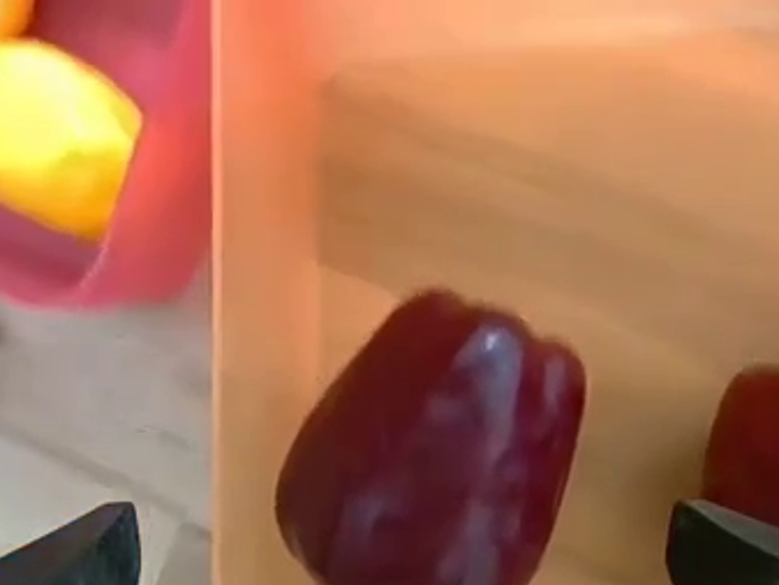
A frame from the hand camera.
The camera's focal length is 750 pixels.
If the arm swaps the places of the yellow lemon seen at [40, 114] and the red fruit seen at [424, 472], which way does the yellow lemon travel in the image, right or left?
Right
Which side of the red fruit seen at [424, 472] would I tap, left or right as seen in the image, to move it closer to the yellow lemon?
Right
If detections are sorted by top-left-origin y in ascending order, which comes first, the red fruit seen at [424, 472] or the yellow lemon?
The yellow lemon
